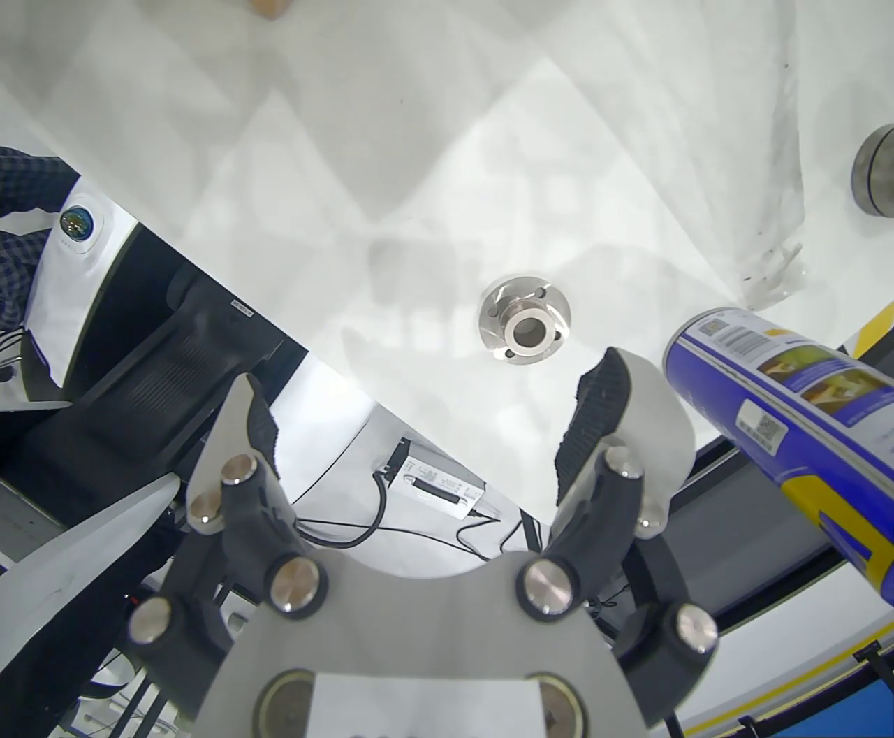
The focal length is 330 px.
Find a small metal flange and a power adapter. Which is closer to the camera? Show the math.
Small metal flange: at (524, 331), depth: about 19.8 cm
Power adapter: at (442, 487), depth: about 95.6 cm
Comparison: 19.8 < 95.6
Closer: small metal flange
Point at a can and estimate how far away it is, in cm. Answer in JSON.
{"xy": [776, 414], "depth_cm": 13.4}
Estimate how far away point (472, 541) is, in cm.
110.7
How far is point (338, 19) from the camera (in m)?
0.16
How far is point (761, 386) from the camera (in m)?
0.14
